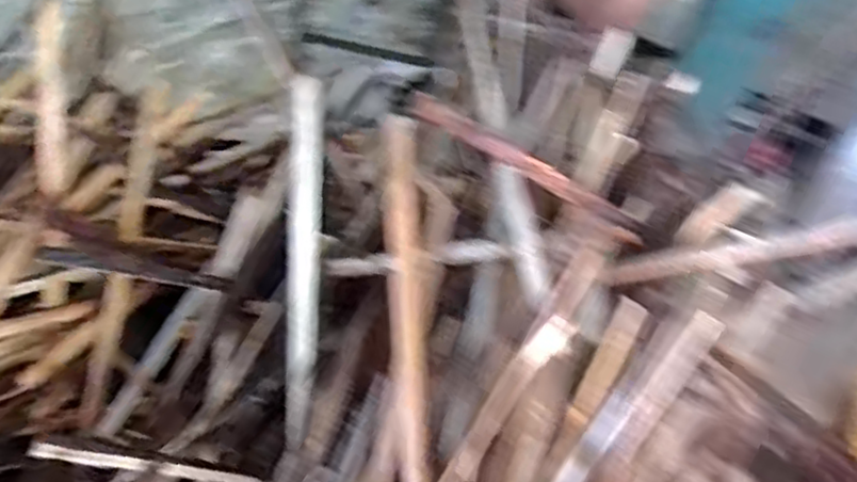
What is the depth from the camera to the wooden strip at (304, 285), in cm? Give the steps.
Edge pixels: (306, 75), (299, 448)
Real span parallel to the image plane: about 33.8 cm
Apparent span = sqrt((306 - 299)^2 + (448 - 75)^2) = 373 px
Focal length: about 770 px
Depth = focal length * real span / apparent span = 770 * 33.8 / 373 = 69.8 cm
